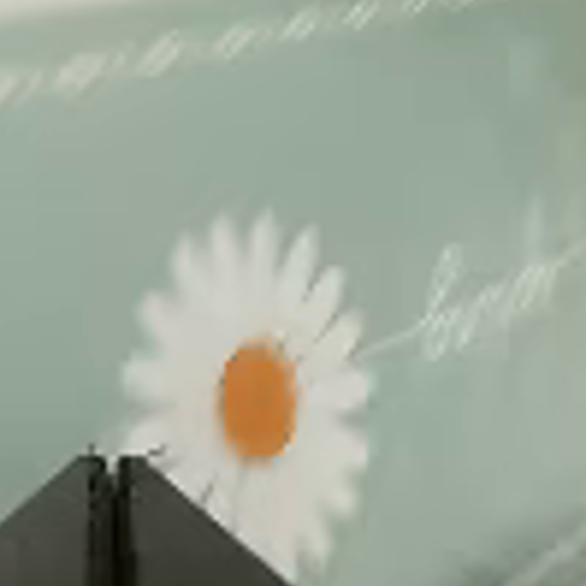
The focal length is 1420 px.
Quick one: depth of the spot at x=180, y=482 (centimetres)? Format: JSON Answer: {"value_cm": 44.0}
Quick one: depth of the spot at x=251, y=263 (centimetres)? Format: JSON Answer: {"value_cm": 46.8}
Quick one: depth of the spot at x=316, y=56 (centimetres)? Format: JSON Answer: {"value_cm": 49.6}
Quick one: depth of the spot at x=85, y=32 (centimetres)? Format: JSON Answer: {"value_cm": 41.5}
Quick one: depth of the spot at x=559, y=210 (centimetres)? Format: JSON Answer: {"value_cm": 61.2}
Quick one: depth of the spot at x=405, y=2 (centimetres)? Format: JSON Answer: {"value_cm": 53.5}
